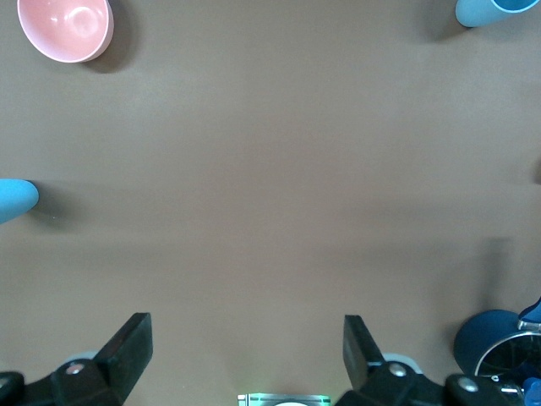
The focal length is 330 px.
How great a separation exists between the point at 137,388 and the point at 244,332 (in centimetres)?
27.4

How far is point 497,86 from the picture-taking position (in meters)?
0.537

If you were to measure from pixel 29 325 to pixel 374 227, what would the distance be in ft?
2.365

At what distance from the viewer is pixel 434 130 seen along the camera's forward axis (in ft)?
1.824

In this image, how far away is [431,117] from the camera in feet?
1.809

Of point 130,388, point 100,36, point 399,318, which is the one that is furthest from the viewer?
point 399,318

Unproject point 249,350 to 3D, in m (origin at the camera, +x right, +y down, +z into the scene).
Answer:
(-0.047, 0.299, 0.666)

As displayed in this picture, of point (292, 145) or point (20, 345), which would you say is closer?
point (292, 145)

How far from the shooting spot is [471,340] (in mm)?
597

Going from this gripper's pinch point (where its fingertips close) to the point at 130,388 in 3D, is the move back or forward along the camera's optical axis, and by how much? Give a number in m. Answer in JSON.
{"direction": "back", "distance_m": 0.035}

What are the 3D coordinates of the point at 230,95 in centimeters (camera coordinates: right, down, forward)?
(-7.2, -18.5, 55.3)

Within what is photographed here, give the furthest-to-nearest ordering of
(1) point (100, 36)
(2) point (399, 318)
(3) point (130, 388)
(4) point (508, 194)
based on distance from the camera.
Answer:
(2) point (399, 318) → (4) point (508, 194) → (1) point (100, 36) → (3) point (130, 388)

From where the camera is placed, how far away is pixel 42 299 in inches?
25.71

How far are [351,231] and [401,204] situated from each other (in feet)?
0.335

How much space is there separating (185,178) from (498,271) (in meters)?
0.608

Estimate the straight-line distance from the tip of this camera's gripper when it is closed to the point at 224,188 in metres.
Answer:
0.442

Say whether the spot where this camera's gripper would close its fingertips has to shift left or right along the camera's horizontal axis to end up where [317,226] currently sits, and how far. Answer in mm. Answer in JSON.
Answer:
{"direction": "right", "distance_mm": 93}

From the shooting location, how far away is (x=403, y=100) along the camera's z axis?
0.546 m

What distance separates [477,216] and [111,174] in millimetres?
668

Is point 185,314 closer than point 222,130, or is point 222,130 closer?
point 222,130

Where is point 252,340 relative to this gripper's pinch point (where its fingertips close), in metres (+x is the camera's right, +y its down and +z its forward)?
(-0.030, 0.216, 0.497)

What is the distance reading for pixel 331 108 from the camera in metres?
0.553

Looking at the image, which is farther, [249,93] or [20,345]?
[20,345]

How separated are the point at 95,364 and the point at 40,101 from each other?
61.4 centimetres

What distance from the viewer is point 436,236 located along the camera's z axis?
1.964 feet

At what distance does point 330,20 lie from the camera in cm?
52.2

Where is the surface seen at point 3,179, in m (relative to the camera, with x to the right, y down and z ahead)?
(-0.462, -0.042, 0.557)
